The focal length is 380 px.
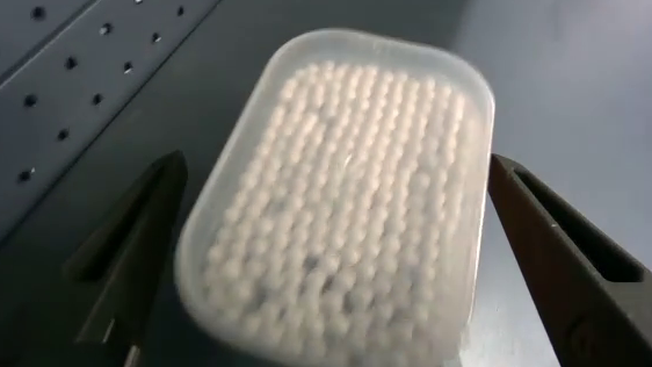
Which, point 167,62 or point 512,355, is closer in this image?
point 512,355

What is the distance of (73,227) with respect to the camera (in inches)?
6.61

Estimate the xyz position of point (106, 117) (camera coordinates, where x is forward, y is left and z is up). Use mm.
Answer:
(187, 112, 33)

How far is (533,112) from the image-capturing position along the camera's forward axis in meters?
0.186

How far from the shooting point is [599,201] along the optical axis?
16.2 cm

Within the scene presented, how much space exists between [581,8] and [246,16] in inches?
7.68

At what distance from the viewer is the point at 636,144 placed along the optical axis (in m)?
0.175

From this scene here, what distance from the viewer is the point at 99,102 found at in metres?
0.182

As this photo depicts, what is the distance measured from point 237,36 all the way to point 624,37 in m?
0.212

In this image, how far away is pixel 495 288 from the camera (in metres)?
0.147

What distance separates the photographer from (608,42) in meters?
0.207

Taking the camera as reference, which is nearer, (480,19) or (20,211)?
(20,211)

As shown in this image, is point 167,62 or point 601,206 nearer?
point 601,206

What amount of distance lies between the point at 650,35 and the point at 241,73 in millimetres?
218

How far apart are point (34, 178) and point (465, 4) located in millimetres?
248

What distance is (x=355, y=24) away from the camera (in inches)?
8.79

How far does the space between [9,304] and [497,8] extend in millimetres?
289

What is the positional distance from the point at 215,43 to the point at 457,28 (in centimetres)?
13.9

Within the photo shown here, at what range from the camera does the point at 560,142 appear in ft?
0.578

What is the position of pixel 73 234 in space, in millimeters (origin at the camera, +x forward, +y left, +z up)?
(166, 114, -23)

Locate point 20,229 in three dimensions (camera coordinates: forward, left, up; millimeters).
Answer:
(167, 141, -21)
